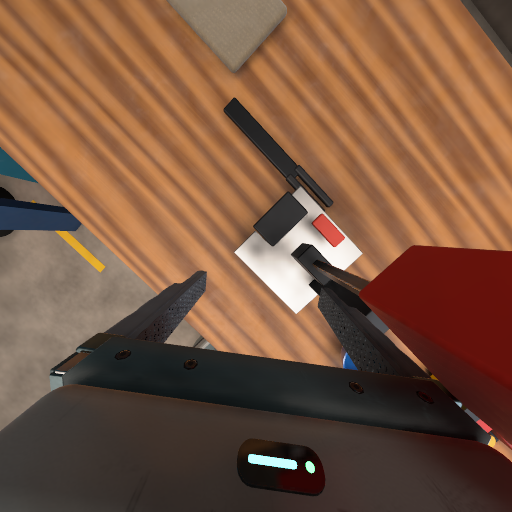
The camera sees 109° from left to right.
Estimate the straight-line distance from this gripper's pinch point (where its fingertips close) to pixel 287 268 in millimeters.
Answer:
163

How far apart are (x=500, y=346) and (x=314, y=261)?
19.4cm

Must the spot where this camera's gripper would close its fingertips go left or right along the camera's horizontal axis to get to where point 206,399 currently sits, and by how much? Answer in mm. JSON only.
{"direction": "left", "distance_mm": 22}

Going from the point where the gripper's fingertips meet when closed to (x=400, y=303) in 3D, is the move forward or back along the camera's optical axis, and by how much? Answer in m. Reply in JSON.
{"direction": "back", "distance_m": 0.150}

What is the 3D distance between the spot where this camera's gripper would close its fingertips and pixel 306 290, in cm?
18.6

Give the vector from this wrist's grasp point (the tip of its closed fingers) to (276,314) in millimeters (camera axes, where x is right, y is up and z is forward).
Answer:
(40, -99, 217)

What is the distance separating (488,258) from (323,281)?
18.6 centimetres

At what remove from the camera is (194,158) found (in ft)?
1.260

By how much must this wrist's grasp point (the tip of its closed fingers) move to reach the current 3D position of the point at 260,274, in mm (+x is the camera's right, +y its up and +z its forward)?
(1, 1, 155)

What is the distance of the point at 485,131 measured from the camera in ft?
1.215

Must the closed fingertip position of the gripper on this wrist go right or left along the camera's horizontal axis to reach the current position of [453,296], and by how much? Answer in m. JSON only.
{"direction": "right", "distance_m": 0.042}

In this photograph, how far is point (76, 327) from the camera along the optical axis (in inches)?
52.81

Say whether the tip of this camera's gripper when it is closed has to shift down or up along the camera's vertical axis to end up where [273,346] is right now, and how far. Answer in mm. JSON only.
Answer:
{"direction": "down", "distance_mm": 178}

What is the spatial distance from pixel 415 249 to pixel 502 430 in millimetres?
59

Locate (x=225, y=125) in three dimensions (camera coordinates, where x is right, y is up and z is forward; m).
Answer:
(-0.063, 0.271, 0.376)

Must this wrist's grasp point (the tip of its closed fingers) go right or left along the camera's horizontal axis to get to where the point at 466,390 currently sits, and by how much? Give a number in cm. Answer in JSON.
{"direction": "right", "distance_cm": 5.3}

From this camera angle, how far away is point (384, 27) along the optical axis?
13.84 inches

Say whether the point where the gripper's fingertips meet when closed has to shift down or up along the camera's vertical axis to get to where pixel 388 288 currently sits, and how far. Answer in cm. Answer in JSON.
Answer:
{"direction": "up", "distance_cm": 2.6}

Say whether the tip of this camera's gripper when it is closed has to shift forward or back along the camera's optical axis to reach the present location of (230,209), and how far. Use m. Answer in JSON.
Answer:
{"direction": "forward", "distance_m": 0.191}

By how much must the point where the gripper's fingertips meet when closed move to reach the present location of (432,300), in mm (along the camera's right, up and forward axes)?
(40, 25, -156)
